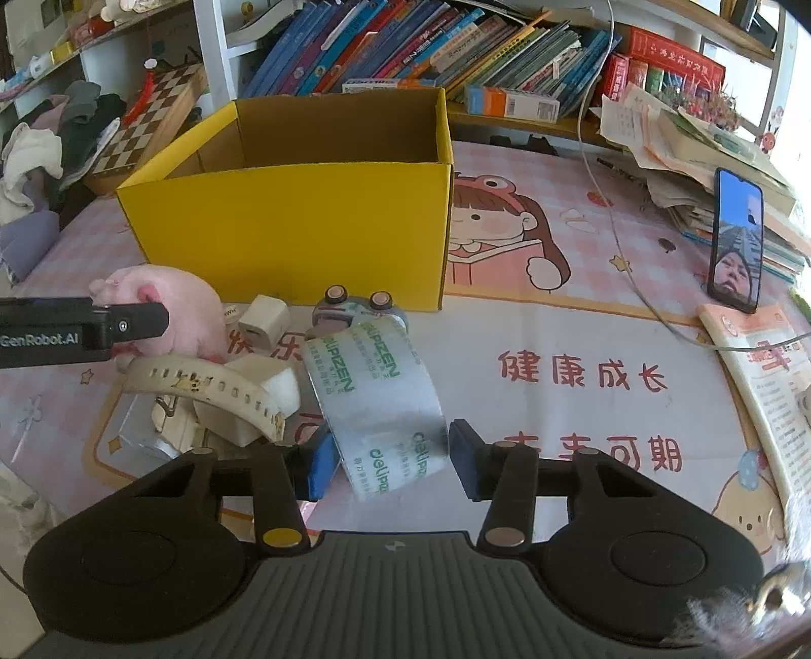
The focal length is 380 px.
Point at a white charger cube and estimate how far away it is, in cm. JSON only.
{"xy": [264, 325], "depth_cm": 24.5}
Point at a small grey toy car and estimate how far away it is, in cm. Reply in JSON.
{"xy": [355, 309], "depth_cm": 23.0}
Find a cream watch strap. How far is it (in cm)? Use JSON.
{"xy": [213, 386], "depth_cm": 15.2}
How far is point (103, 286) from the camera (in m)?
0.168
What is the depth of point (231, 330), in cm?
27.3
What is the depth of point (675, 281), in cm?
30.8
